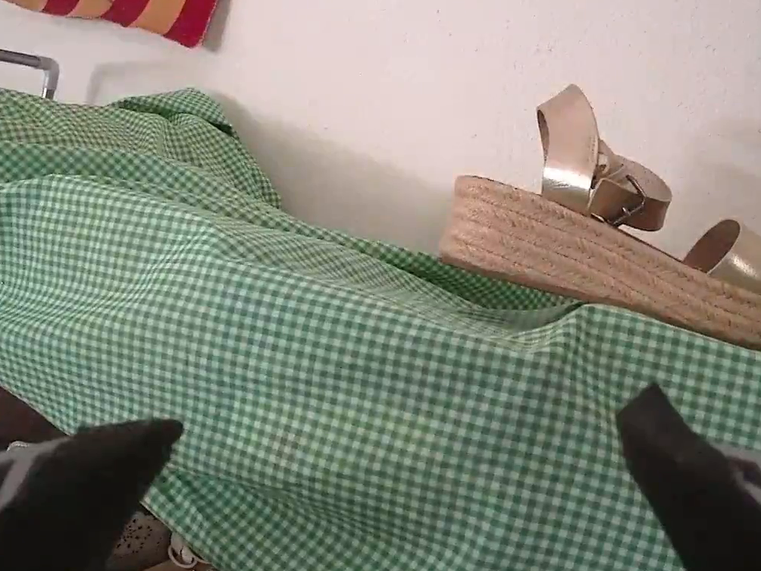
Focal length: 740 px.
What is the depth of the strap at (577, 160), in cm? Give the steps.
True size ~ 9.0 cm
Edges: (537, 117), (640, 229)
Apparent size = sqrt((640 - 537)**2 + (229 - 117)**2) = 152 px
Distance = focal length * true size / apparent size = 740 * 9.0 / 152 = 43.8 cm
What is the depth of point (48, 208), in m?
0.43
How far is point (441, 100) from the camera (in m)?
0.70
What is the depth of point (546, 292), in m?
0.43
